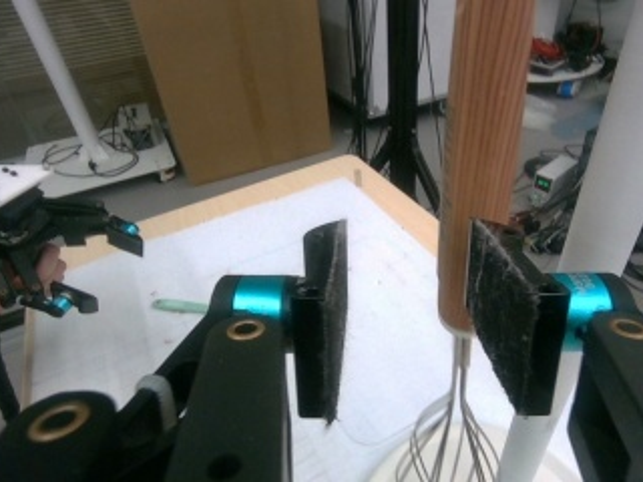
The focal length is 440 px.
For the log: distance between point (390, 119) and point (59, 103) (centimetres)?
~184.5 centimetres
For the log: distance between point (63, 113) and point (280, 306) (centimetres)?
~280.9 centimetres
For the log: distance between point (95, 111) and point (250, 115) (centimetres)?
~95.3 centimetres
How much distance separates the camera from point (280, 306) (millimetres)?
~79 millimetres
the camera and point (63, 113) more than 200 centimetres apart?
yes
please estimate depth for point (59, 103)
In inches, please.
~94.9 inches
